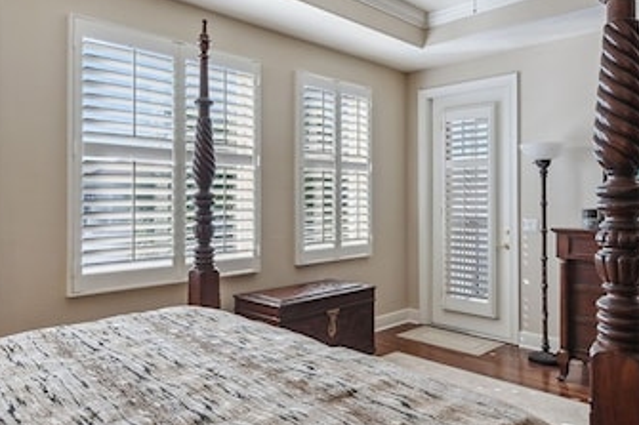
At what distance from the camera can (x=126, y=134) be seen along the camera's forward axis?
3.13 metres

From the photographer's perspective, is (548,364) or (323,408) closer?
(323,408)

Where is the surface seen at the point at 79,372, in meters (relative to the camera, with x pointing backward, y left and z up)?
(-1.56, 0.71, -0.48)

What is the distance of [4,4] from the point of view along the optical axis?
271cm

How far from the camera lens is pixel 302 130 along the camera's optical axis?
4.16 meters

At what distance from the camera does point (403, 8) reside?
13.3 feet

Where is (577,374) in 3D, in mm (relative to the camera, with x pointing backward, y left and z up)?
(-3592, -1848, -1157)

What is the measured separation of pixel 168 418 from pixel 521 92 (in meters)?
4.01

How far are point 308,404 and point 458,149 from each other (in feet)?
12.9

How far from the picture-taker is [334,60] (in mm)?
4426

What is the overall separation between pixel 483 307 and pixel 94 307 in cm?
325

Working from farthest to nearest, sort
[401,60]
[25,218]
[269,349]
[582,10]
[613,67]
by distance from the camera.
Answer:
[401,60]
[582,10]
[25,218]
[269,349]
[613,67]

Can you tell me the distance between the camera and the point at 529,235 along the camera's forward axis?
4.24 m

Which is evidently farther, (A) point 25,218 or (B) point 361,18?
(B) point 361,18

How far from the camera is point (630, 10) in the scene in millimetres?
1209

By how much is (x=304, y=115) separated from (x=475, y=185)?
1.76 metres

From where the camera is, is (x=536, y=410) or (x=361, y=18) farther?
(x=361, y=18)

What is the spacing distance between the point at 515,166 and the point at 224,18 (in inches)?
105

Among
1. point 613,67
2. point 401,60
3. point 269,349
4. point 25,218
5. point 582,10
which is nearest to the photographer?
point 613,67

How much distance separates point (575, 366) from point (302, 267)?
7.23 feet

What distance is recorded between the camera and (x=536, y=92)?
418 centimetres

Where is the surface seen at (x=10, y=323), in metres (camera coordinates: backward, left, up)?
(-2.76, 1.61, -0.58)

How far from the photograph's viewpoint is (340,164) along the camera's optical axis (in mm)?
4492
